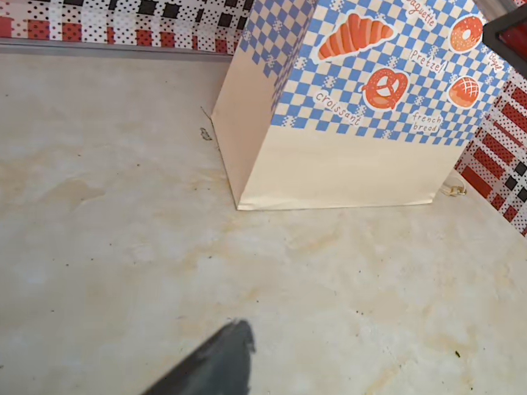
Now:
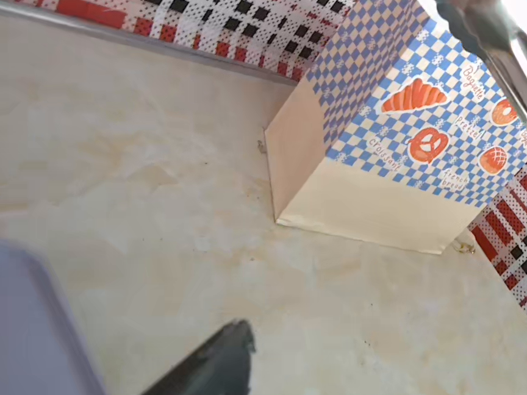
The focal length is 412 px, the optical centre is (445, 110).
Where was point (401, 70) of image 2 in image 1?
[329, 7]
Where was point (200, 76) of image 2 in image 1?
[119, 71]
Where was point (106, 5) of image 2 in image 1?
out of view
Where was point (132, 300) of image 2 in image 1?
[61, 336]
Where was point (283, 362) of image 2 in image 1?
[263, 357]
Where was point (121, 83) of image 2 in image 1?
[14, 97]
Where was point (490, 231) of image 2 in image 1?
[480, 168]
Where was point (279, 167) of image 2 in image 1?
[227, 152]
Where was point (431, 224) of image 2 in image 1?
[412, 174]
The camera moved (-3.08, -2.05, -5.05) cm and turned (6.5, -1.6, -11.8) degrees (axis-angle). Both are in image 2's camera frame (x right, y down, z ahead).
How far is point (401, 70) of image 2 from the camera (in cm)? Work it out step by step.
Match in image 1: (329, 7)
Lens distortion: small, but non-square pixels can throw off triangulation
Estimated depth ≈ 41.1 cm
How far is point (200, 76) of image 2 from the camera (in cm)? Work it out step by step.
Match in image 1: (119, 71)
Lens distortion: small
Without the rotation = (119, 71) rotated by (-6.5, 1.6, 11.8) degrees = (151, 55)
Shift in x = 151 − 200 = -49 px
Pixels from centre = 151 − 445 = -294 px
Depth = (focal length × move right − pixels from centre × move ahead) / shift = (412 × (-3.08) − (-294) × (-5.05)) / (-49) = (-1268.96 − 1484.7) / (-49) = -2753.66 / (-49) = 56.2 cm
